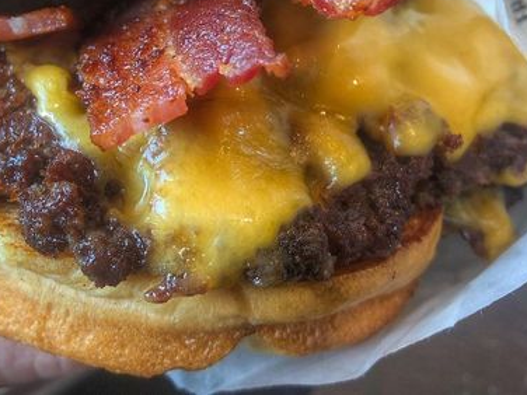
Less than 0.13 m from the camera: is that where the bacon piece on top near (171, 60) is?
no

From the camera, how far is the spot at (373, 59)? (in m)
0.241 m

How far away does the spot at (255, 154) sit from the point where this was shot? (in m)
0.223 m

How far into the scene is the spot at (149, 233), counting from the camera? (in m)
0.220 m

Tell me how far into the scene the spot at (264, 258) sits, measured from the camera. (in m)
0.219 m

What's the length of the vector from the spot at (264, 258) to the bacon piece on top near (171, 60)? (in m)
0.041 m

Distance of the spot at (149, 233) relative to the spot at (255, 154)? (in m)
0.024 m

